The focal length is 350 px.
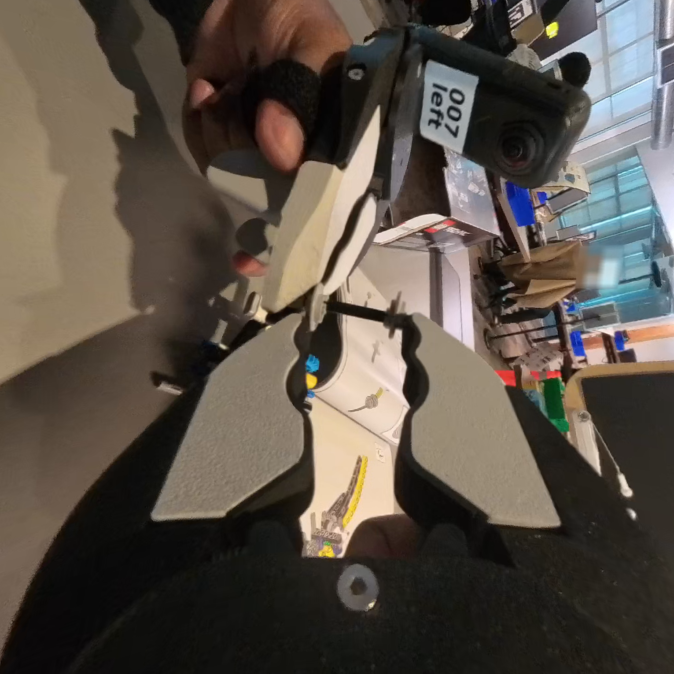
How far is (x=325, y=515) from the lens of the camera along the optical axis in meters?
0.249

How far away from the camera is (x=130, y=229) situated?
20.1 cm

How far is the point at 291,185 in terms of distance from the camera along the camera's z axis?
13.9 centimetres

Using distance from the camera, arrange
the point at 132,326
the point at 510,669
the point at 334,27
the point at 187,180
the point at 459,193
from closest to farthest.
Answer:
1. the point at 510,669
2. the point at 334,27
3. the point at 132,326
4. the point at 187,180
5. the point at 459,193

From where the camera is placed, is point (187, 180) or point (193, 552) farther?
point (187, 180)

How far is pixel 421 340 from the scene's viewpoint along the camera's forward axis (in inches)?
4.31

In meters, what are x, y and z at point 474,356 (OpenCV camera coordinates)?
(0.041, 0.006, 0.102)

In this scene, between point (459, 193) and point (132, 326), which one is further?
point (459, 193)

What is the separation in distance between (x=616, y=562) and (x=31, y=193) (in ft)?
0.785

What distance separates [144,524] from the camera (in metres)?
0.062

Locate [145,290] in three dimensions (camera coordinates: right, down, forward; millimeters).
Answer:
(-103, -25, 201)

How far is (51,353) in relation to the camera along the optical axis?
163 mm

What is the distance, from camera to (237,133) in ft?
0.560

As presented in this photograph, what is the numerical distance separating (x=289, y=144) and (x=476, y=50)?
121mm

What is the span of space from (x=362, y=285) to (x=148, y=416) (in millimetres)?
239

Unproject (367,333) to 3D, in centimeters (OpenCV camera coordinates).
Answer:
(2.8, -0.3, 31.8)

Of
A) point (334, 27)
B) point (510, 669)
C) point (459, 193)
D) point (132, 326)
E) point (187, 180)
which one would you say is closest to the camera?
point (510, 669)

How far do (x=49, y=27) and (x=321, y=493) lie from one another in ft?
0.994

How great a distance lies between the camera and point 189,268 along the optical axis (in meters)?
0.225

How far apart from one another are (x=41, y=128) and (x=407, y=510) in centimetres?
23.1

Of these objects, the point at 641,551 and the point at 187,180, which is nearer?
the point at 641,551

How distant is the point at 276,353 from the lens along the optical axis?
0.342 feet

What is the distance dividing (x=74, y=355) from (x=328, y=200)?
137 millimetres
